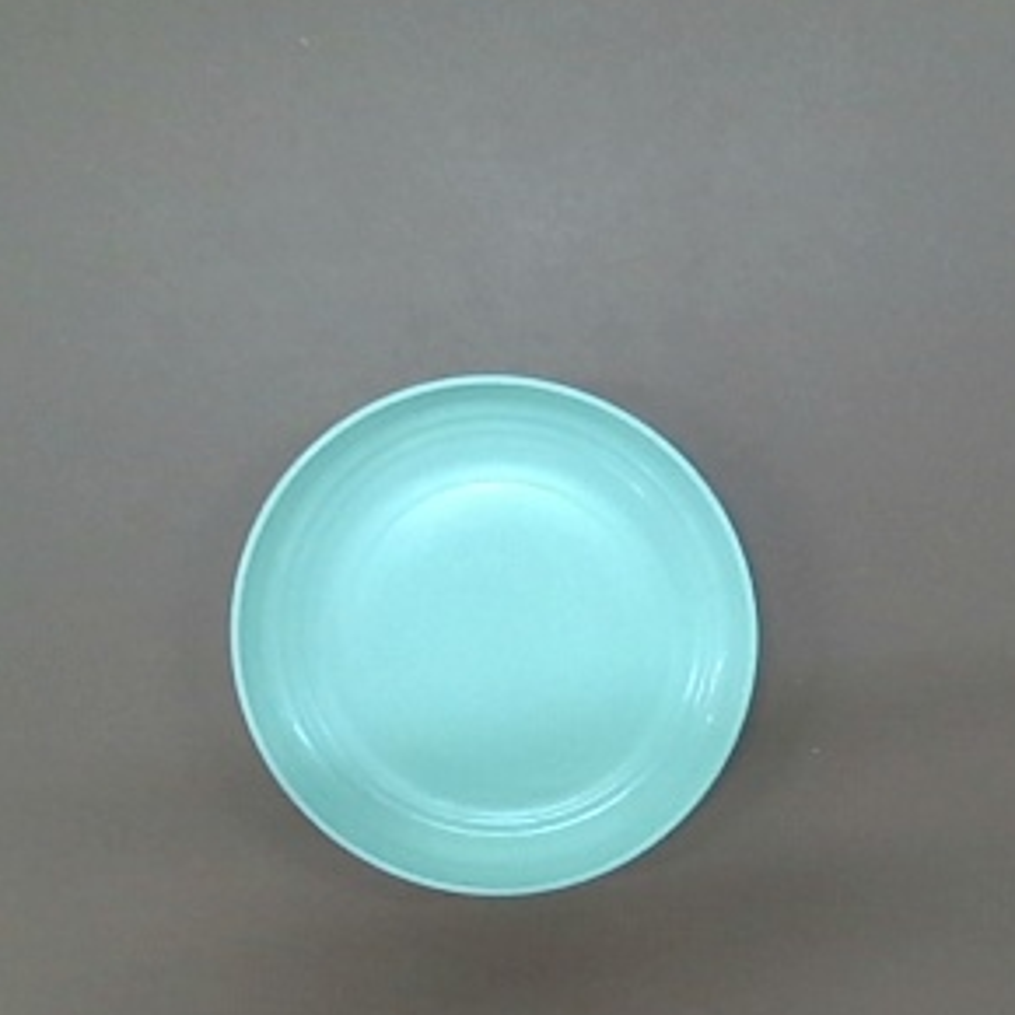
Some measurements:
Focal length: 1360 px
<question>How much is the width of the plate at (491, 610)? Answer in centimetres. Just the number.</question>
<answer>19.6</answer>
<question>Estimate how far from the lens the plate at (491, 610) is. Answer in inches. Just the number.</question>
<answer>20.7</answer>
